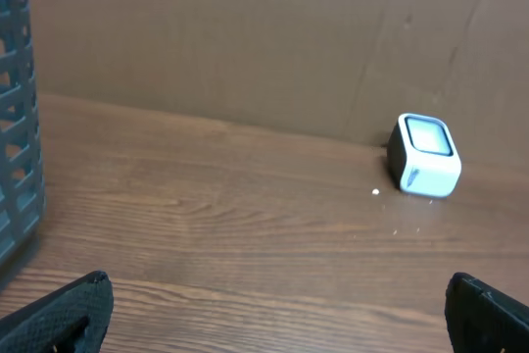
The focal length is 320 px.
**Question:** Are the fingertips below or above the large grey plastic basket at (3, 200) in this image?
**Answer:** below

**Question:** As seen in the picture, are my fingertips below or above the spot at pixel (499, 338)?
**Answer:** above

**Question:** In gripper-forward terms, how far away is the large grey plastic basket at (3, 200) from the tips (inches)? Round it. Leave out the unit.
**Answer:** 5

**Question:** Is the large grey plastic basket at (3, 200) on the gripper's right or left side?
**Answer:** left

